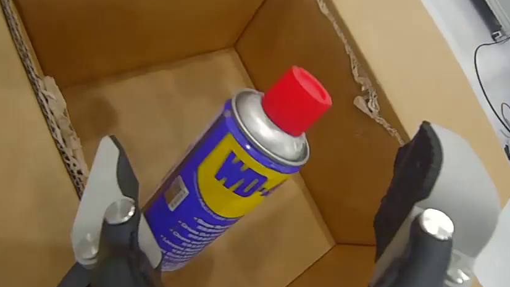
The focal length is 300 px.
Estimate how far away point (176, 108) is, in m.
0.34
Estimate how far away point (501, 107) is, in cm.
228.6
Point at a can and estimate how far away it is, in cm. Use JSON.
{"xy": [253, 148], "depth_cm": 16.7}
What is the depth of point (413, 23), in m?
0.30
